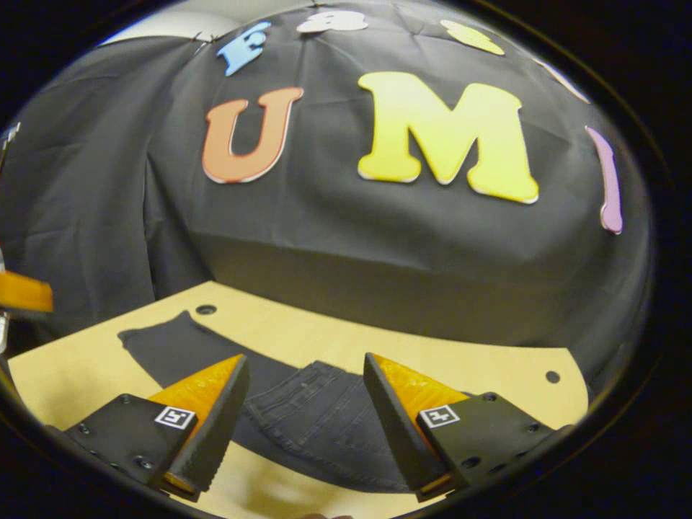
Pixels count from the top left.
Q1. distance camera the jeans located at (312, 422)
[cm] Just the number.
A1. 20.1

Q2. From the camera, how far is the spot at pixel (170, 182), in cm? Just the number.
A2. 51.2

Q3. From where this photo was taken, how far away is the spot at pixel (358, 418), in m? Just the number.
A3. 0.218

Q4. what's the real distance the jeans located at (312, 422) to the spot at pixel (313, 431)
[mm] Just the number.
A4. 15

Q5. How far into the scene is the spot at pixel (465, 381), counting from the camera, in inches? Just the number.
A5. 13.2

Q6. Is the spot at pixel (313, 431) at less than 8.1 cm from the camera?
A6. Nope

